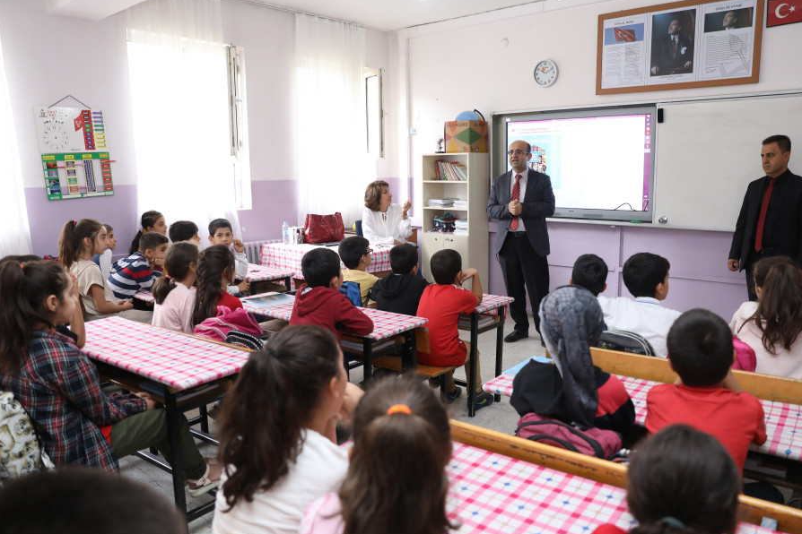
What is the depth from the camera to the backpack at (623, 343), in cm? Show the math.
Opposite edges: (597, 344), (655, 354)
Physical size across the line of sight ~ 24.3 cm
Apparent size = sqrt((655 - 597)**2 + (354 - 344)**2) = 59 px
Focal length ~ 600 px
Distance = focal length * physical size / apparent size = 600 * 24.3 / 59 = 247.1 cm
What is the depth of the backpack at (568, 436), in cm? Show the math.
Opposite edges: (517, 423), (622, 448)
Physical size across the line of sight ~ 30.1 cm
Apparent size = sqrt((622 - 517)**2 + (448 - 423)**2) = 108 px
Distance = focal length * physical size / apparent size = 600 * 30.1 / 108 = 167.2 cm
